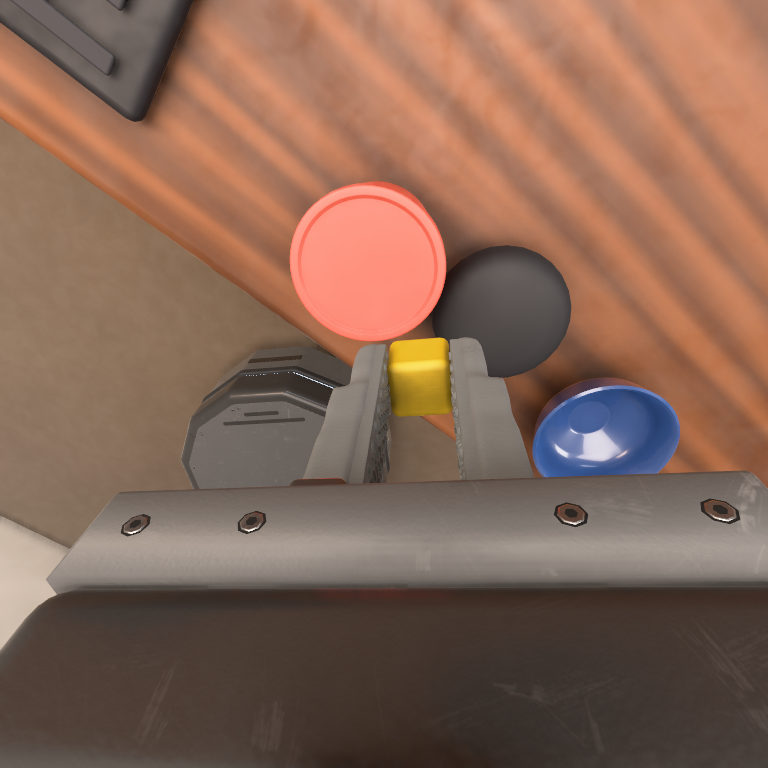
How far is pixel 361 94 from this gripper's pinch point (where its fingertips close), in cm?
21.9

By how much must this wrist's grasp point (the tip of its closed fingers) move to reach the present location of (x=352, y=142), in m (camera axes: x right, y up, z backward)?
(-0.034, 0.156, -0.137)

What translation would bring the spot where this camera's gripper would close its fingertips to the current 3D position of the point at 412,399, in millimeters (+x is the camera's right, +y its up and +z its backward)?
(-3, -12, 8)

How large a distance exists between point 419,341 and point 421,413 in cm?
2.6

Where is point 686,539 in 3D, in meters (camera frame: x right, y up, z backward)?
(0.042, -0.021, -0.061)

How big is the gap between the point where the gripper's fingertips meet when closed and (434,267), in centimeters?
12.1

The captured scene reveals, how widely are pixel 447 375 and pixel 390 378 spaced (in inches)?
0.76

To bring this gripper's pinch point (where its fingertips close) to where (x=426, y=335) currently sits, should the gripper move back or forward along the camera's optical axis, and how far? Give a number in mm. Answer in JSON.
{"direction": "forward", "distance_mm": 205}

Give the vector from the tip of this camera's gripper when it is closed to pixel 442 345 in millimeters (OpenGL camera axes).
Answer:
(8, 7, 5)

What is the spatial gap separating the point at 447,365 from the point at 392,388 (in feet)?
0.067

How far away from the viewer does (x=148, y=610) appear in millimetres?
61

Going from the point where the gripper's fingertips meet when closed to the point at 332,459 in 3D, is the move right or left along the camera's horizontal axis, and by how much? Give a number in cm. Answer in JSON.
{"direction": "left", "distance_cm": 2.5}

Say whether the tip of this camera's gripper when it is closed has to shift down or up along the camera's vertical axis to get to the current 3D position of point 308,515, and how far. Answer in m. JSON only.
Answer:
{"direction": "down", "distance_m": 0.028}

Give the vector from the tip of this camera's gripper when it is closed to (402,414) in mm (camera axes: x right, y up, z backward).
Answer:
(-6, -18, 4)

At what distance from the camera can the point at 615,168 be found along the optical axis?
0.971ft

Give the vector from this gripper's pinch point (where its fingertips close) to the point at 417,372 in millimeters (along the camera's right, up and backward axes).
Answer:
(-2, -3, 14)

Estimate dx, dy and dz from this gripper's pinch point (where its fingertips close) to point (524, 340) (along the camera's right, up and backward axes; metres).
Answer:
(0.086, 0.024, -0.152)

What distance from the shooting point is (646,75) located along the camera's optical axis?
0.885 feet

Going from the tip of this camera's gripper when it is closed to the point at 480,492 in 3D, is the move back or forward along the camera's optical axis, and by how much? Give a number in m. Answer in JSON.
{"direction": "back", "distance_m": 0.090}

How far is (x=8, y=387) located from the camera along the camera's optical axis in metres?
1.371
